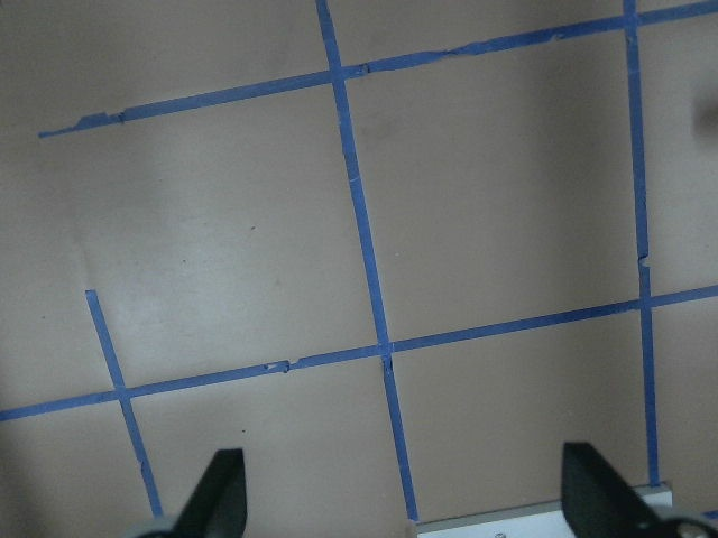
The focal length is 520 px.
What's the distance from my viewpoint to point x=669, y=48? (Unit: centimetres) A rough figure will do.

42

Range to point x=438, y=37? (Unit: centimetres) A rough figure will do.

42

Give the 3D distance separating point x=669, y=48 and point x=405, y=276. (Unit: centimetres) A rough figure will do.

28

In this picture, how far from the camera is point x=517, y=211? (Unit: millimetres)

450

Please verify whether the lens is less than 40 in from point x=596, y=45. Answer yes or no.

Yes.

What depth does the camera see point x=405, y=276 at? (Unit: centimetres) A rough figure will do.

46

